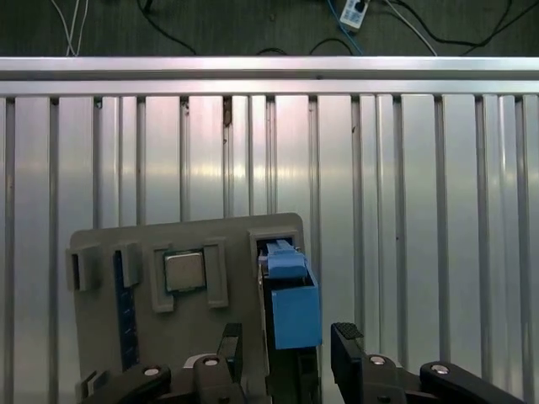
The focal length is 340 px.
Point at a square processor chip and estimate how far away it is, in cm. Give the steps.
Pixel: (184, 271)
Opposite edges: (183, 252), (186, 290)
Size in pixels = sqrt((186 - 183)^2 + (290 - 252)^2) = 38 px
Physical size ≈ 3.3 cm
Depth = focal length * physical size / size in pixels = 340 * 3.3 / 38 = 29.5 cm
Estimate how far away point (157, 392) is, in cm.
10.2
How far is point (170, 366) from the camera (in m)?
0.293
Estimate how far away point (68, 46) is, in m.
1.151
